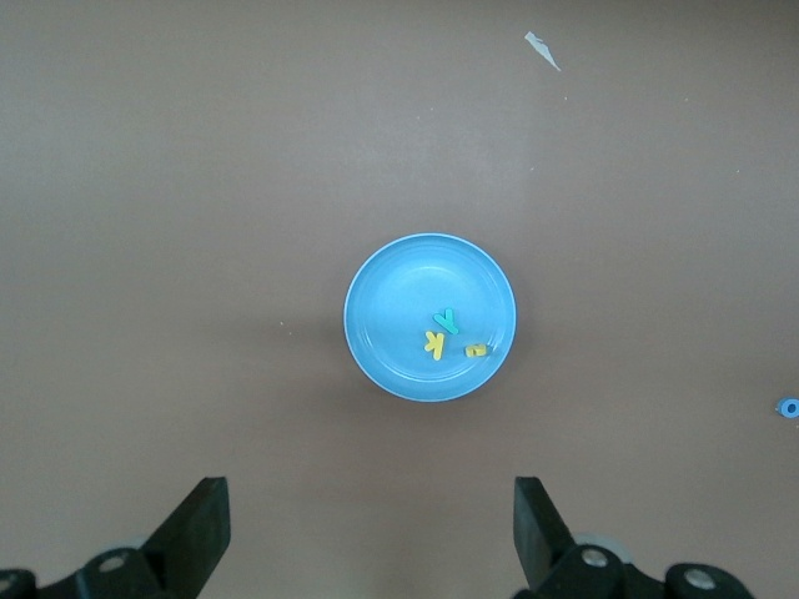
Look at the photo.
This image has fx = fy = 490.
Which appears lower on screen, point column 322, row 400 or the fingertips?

In the image, the fingertips appear lower than point column 322, row 400.

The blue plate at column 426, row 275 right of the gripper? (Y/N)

Y

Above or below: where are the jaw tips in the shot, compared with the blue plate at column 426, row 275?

The jaw tips appear below the blue plate at column 426, row 275 in the shot.

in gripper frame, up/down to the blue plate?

Around 61 mm up, I think.

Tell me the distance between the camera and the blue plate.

Looks like 569 mm.

